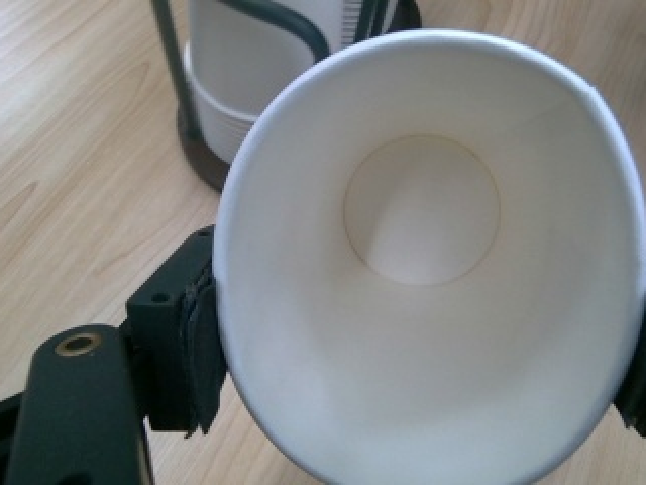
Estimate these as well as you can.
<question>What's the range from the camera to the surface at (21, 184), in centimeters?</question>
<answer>24 cm</answer>
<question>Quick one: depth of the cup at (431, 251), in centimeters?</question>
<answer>14 cm</answer>
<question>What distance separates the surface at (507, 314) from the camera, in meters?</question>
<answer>0.10 m</answer>
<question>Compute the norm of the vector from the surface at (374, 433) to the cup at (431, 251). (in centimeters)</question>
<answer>7 cm</answer>
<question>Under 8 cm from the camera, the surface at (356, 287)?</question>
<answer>no</answer>
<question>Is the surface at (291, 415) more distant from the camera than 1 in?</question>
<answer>yes</answer>
